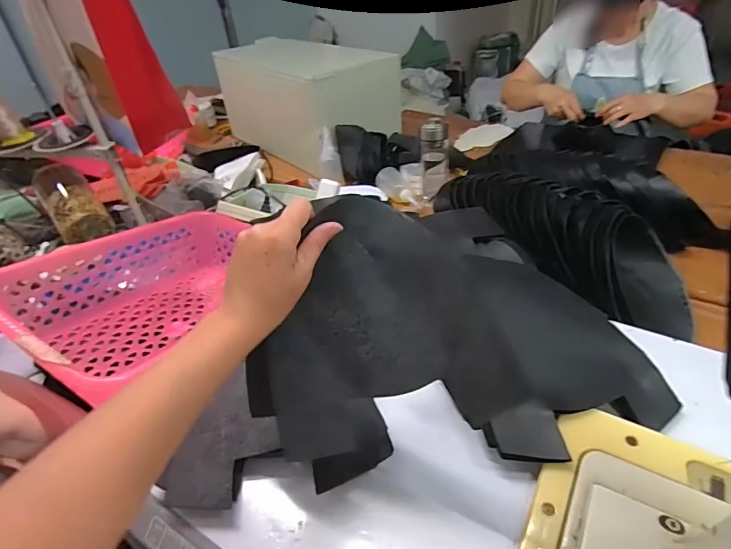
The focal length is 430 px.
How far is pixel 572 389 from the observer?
0.481 metres

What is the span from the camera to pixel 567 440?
0.450 metres

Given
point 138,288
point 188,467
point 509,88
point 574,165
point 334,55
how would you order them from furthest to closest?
point 509,88, point 334,55, point 574,165, point 138,288, point 188,467

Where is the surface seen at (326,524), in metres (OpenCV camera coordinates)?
(-0.038, 0.244, 0.424)

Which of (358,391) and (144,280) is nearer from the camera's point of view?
(358,391)

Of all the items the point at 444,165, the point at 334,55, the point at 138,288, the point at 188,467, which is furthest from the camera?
the point at 334,55

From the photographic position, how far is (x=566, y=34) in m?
1.338

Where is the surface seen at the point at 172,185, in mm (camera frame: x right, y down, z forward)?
(-497, -228, 1117)

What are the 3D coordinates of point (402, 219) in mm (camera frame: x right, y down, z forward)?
(31, -46, 365)

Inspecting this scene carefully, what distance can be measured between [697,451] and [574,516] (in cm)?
15.1

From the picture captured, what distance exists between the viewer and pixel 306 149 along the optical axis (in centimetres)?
129.9

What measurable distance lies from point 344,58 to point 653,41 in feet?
2.949

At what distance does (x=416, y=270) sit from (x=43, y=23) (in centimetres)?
84.3

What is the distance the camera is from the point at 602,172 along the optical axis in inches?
33.65

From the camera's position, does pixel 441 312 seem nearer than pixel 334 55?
Yes

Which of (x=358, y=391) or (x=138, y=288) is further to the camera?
(x=138, y=288)

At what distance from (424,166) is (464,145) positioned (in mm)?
418

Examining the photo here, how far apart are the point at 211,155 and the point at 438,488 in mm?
1325

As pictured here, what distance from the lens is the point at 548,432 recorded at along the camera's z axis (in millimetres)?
443

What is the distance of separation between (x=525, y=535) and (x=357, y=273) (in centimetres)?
28.4

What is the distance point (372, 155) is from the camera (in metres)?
1.133

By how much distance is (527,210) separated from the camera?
76.8 centimetres

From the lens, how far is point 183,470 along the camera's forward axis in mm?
453
